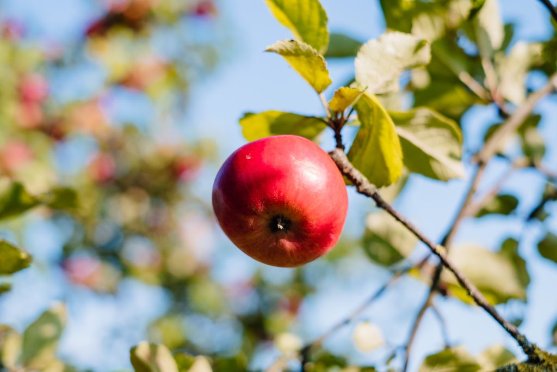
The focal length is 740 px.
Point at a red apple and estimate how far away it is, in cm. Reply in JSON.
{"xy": [280, 200], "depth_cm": 37.2}
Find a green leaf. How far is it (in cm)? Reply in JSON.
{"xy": [376, 143], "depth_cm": 39.6}
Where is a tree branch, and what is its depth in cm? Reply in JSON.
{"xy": [426, 241], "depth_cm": 37.2}
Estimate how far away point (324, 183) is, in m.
0.373
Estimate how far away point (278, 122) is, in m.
0.422
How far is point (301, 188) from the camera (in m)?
0.371
